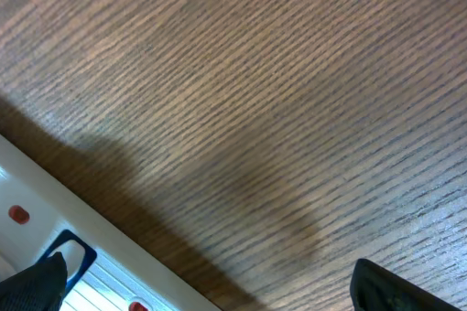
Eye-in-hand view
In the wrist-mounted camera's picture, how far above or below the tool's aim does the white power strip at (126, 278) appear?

Estimate: 0.8 cm down.

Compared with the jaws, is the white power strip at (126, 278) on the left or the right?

Going by the photo, left.

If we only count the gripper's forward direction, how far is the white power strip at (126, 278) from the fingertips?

Looks like 0.6 cm.

